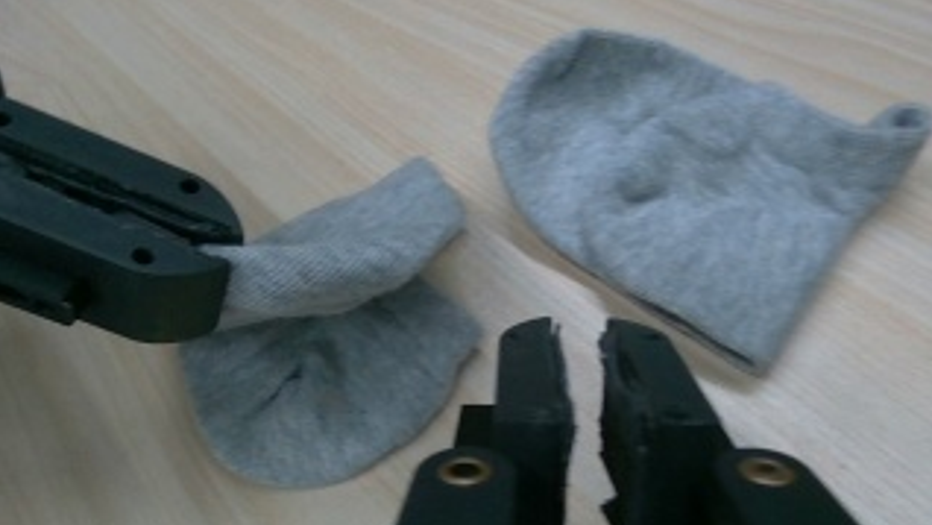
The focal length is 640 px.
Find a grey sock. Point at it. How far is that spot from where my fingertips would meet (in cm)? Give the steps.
Where the fingertips would meet: at (574, 368), depth ~ 11.2 cm
Grey sock: at (687, 177), depth ~ 16.4 cm
Forward = object depth - fingertip depth = 16.4 - 11.2 = 5.2 cm
Right of the fingertips ~ 3.3 cm
Down from the fingertips ~ -4.6 cm
Distance = sqrt(forward**2 + right**2 + down**2) = sqrt(5.2**2 + 3.3**2 + (-4.6)**2) = 7.7 cm
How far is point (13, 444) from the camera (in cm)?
16.6
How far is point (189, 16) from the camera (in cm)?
26.4
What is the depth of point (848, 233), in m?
0.152
